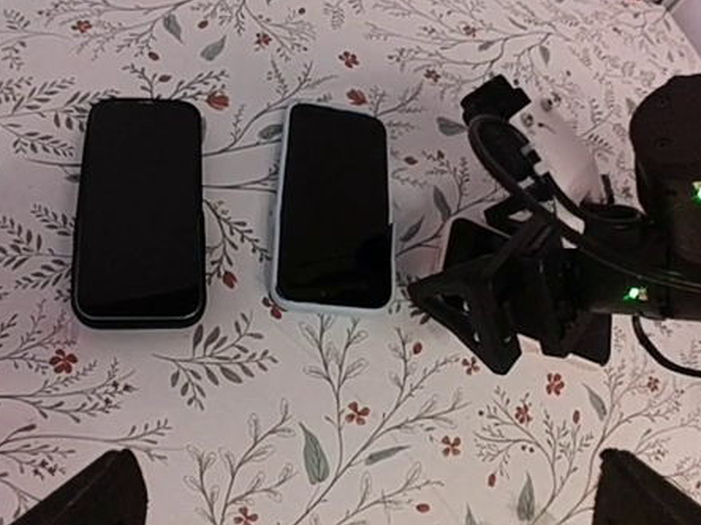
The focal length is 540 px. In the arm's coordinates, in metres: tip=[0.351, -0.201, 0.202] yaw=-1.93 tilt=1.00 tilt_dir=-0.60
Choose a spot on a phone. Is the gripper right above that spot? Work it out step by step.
Phone: pixel (140, 226)
Where the gripper would land: (239, 488)
Offset right in the image ≈ -0.070 m
Offset up in the image ≈ 0.136 m
Image right, in the arm's axes = (cos(yaw), sin(yaw)) = (cos(-1.93), sin(-1.93)) = (-0.352, -0.936)
Image up, in the arm's axes = (-sin(yaw), cos(yaw)) = (0.936, -0.352)
Move = offset right × image right + offset up × image up = -0.070 × (-0.352, -0.936) + 0.136 × (0.936, -0.352) = (0.152, 0.018) m
Target = tip + move = (0.351, -0.201) + (0.152, 0.018) = (0.503, -0.183) m
Length of the move = √(0.152² + 0.018²) = 0.153 m
Lined up (within 0.02 m)? 0.153 ≥ 0.02, so no
